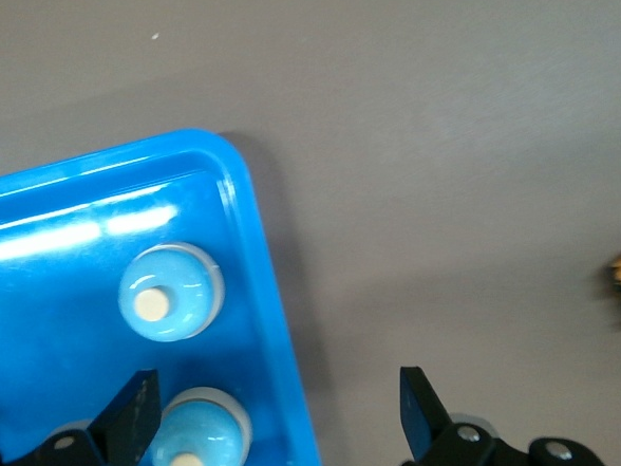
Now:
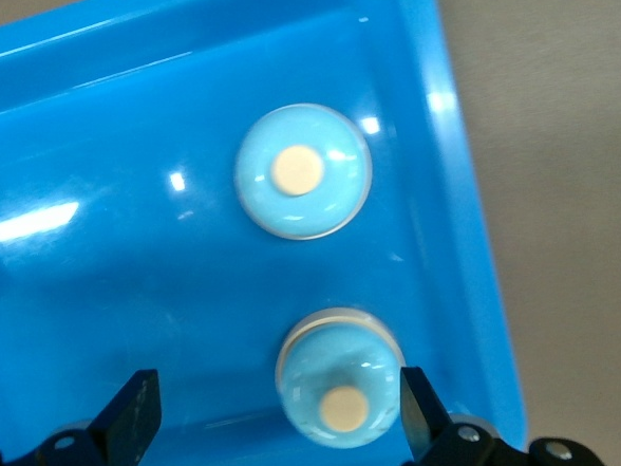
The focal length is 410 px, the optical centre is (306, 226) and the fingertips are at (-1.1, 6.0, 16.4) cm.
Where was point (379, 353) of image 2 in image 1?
[219, 425]
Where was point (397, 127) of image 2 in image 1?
[240, 252]
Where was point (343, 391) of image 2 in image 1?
[186, 455]
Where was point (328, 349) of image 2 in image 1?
[181, 422]
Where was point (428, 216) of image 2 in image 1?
[262, 322]
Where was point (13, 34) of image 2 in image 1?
out of view
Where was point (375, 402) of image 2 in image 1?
[211, 463]
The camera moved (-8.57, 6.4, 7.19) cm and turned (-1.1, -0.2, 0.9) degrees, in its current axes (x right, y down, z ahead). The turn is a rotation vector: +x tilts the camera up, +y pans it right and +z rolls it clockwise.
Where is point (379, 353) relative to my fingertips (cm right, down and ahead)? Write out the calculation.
In image 1: (219, 425)
Lens distortion: small
Without the rotation = (219, 425) rotated by (1.1, 0.2, -0.9) degrees = (224, 417)
Disparity in x = 224 - 379 = -155 px
Pixels from centre = 224 - 306 = -82 px
Depth = (focal length * move right - pixels from centre * move ahead) / disparity = (410 * (-8.57) - (-82) * 7.19) / (-155) = (-3513.7 - (-589.58)) / (-155) = -2924.12 / (-155) = 18.9 cm
Right of the camera = (x - centre x) * depth / focal length = (379 - 306) * 18.9 / 410 = 3.4 cm
Down from the camera = (y - centre y) * depth / focal length = (353 - 226) * 18.9 / 410 = 5.9 cm
From the fingertips = (right, down, depth) - fingertips = (3.4, 5.9, 18.9) - (-1.1, 6.0, 16.4) = (4.5, -0.1, 2.5) cm
Would the fingertips close on that exact spot? no
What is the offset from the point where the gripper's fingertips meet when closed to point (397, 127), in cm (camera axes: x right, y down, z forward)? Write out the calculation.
In image 1: (240, 252)
Lens distortion: small
Without the rotation = (240, 252) rotated by (1.1, 0.2, -0.9) degrees = (242, 245)
Disparity in x = 242 - 397 = -155 px
Pixels from centre = 242 - 306 = -64 px
Depth = (focal length * move right - pixels from centre * move ahead) / disparity = (410 * (-8.57) - (-64) * 7.19) / (-155) = (-3513.7 - (-460.16)) / (-155) = -3053.54 / (-155) = 19.7 cm
Right of the camera = (x - centre x) * depth / focal length = (397 - 306) * 19.7 / 410 = 4.4 cm
Down from the camera = (y - centre y) * depth / focal length = (127 - 226) * 19.7 / 410 = -4.8 cm
From the fingertips = (right, down, depth) - fingertips = (4.4, -4.8, 19.7) - (-1.1, 6.0, 16.4) = (5.5, -10.8, 3.3) cm
Would the fingertips close on that exact spot? no
